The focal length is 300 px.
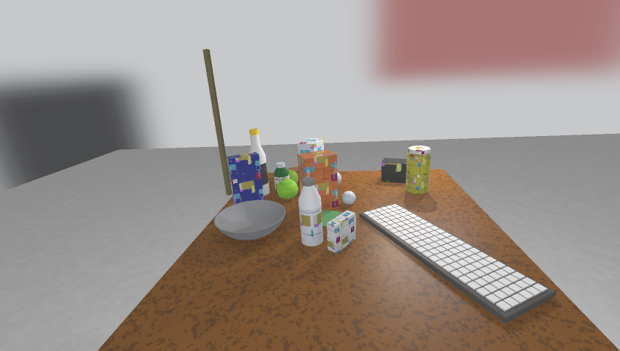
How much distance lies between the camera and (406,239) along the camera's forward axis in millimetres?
714

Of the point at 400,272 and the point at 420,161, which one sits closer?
the point at 400,272

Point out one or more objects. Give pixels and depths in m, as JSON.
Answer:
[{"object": "bowl", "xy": [250, 219], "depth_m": 0.874}, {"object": "box", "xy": [246, 177], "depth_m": 0.911}, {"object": "jar", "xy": [418, 170], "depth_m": 0.956}]

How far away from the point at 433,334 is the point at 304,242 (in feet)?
1.144

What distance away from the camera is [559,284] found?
177.9 cm

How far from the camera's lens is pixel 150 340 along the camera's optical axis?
50.1 cm

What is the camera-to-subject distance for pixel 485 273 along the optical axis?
586mm

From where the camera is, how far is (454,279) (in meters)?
0.575

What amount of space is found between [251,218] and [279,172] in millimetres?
221

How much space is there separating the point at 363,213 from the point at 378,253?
17.5cm

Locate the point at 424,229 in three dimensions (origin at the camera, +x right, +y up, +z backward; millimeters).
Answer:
(285, -134, -751)

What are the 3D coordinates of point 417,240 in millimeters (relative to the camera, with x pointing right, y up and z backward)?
(251, -152, -706)

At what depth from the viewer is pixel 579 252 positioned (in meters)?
2.055

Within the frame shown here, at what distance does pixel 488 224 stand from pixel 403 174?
1.137 ft

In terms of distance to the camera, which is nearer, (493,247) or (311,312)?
(311,312)

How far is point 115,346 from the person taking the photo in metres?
0.492

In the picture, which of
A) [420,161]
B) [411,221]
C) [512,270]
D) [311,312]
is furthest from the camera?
[420,161]

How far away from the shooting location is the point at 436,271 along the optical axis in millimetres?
613
